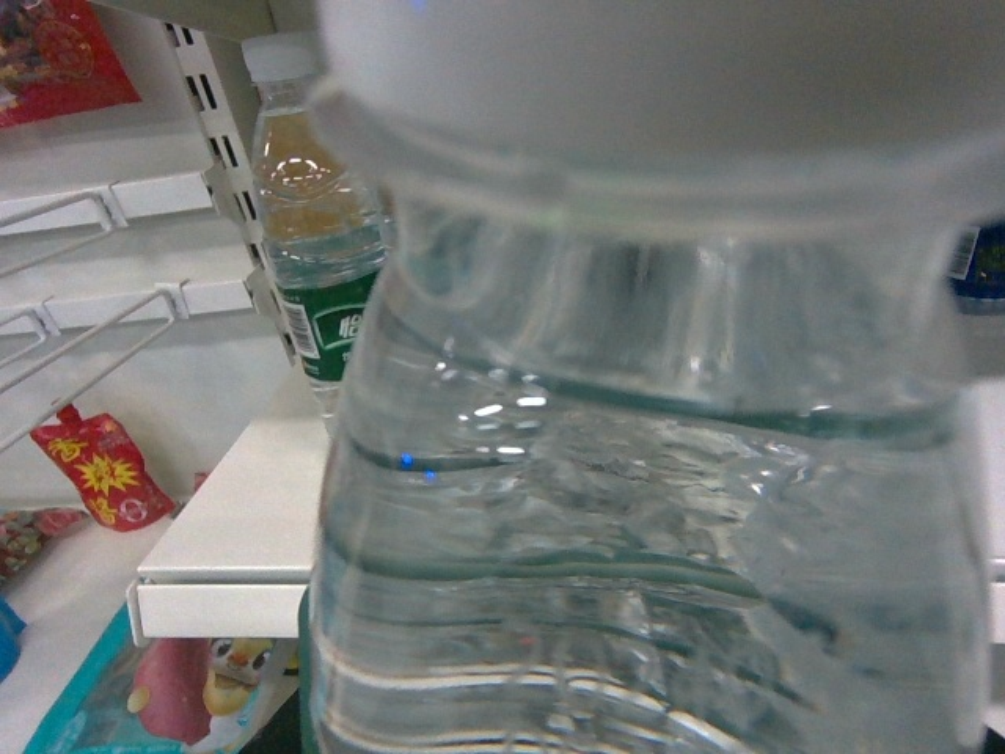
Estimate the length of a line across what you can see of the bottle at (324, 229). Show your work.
Actual size ≈ 6.2 cm
Edges: (264, 239), (386, 219)
Apparent size = sqrt((386 - 264)^2 + (239 - 219)^2) = 124 px
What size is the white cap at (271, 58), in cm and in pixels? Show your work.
Actual size ≈ 3.2 cm
Edges: (246, 63), (318, 50)
Apparent size = sqrt((318 - 246)^2 + (63 - 50)^2) = 73 px
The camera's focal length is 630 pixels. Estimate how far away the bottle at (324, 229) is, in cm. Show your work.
Distance from the camera = focal length * actual size / apparent size = 630 * 6.2 / 124 = 31.5 cm
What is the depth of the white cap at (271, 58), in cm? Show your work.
Distance from the camera = focal length * actual size / apparent size = 630 * 3.2 / 73 = 27.6 cm
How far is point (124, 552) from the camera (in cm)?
71.0
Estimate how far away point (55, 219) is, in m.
0.566
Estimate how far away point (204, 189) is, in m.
0.540
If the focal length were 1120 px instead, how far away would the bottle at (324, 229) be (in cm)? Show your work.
Distance from the camera = focal length * actual size / apparent size = 1120 * 6.2 / 124 = 56.0 cm
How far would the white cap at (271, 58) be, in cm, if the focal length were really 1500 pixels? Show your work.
Distance from the camera = focal length * actual size / apparent size = 1500 * 3.2 / 73 = 65.8 cm
